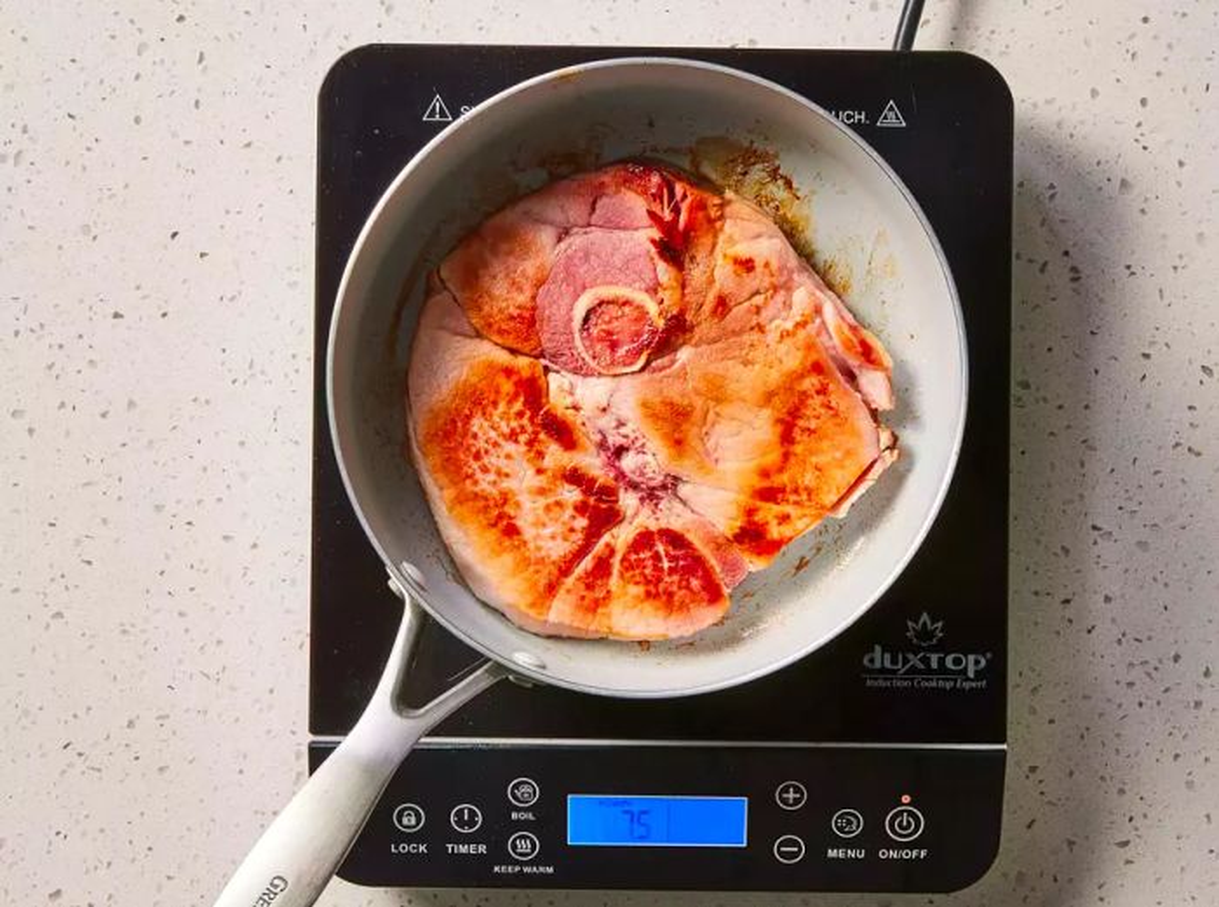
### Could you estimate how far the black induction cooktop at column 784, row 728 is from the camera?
approx. 79.7 cm

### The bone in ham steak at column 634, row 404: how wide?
approx. 18.7 cm

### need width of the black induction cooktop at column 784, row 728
approx. 29.0 cm

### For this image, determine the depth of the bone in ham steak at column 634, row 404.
approx. 77.0 cm

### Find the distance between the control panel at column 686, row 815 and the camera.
approx. 80.1 cm

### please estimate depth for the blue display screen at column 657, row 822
approx. 80.1 cm

